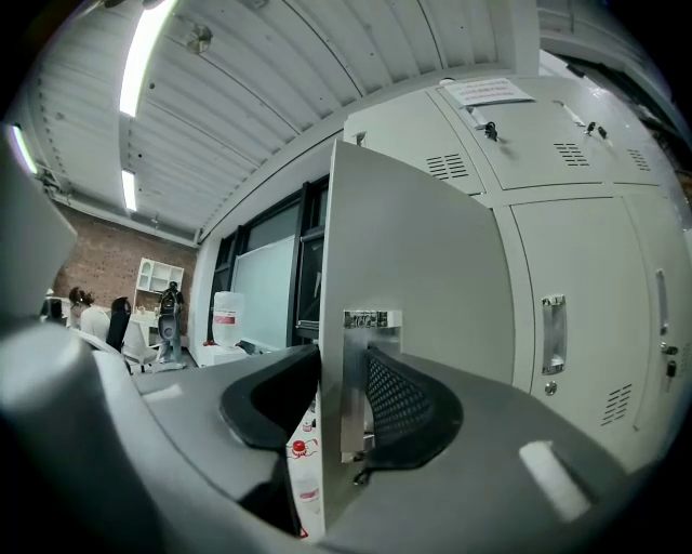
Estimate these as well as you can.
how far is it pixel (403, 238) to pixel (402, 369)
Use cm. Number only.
8.8
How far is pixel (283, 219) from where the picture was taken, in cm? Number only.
202.3
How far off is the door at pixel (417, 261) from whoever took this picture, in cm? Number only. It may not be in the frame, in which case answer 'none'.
11.7
